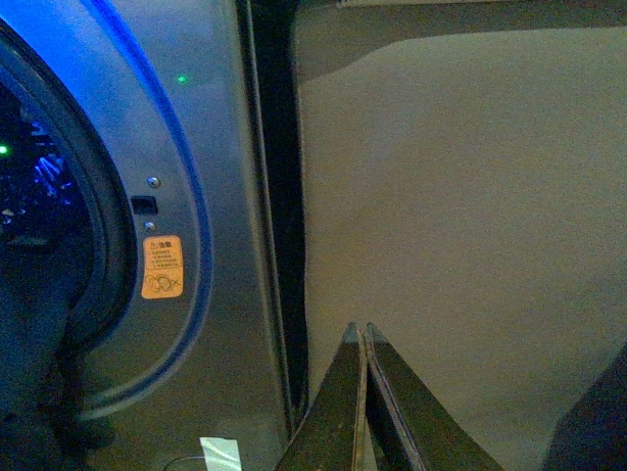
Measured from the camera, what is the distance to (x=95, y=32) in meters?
0.249

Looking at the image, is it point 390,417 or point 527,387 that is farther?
point 527,387

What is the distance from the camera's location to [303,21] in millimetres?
261

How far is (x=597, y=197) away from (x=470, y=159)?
105mm

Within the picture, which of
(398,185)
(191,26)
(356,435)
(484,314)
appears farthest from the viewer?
(484,314)

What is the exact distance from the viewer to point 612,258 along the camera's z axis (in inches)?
12.87

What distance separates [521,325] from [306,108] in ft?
0.900

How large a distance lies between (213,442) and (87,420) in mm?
146

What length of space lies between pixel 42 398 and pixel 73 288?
4.06 inches

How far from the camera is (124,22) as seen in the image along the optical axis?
244 millimetres

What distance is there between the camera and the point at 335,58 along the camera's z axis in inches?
10.56

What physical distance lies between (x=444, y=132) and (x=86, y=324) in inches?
14.42

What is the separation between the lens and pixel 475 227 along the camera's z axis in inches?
12.60

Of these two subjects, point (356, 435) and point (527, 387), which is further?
point (527, 387)

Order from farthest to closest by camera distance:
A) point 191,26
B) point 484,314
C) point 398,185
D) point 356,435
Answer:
point 484,314
point 398,185
point 191,26
point 356,435

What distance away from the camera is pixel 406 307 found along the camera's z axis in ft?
1.214

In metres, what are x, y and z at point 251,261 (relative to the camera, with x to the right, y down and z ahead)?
(-0.050, 0.021, 0.328)

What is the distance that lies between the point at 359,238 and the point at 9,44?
0.895 ft

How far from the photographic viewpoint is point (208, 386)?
1.345 ft

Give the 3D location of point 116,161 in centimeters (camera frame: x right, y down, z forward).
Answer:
(-14.3, -5.3, 29.7)

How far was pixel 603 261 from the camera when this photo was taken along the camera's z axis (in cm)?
32.9

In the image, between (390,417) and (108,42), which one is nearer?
(390,417)

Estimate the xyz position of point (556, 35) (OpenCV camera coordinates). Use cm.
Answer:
(15.0, -12.4, 25.0)
